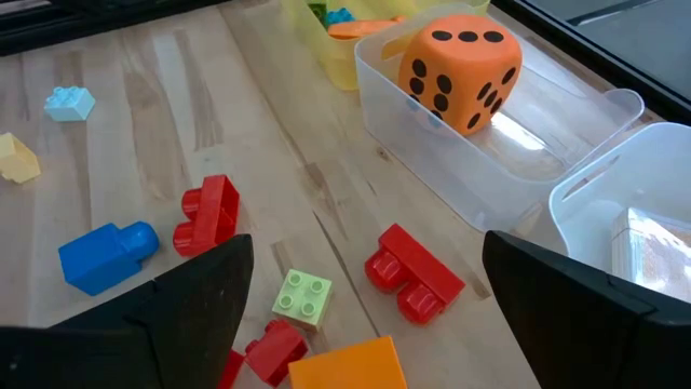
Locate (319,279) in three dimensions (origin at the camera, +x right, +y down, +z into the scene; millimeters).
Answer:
(-17, 60, 243)

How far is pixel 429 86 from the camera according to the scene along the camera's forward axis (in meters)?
0.306

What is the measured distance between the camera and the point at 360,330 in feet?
0.791

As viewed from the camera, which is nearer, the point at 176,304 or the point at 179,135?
the point at 176,304

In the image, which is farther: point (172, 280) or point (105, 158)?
point (105, 158)

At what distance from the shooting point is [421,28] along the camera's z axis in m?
0.335

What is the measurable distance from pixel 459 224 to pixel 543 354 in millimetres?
213

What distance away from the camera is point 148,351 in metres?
0.057

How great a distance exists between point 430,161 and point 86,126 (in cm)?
35.6

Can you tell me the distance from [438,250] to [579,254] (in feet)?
0.346

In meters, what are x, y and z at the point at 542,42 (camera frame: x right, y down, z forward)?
(0.249, -0.188, 0.434)

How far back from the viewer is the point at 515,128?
1.150 feet

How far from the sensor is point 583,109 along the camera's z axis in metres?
0.362

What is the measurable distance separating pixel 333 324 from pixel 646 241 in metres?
0.213

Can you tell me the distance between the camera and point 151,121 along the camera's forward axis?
0.370 metres

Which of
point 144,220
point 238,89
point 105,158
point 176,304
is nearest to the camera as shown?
point 176,304

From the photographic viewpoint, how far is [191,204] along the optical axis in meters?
0.277
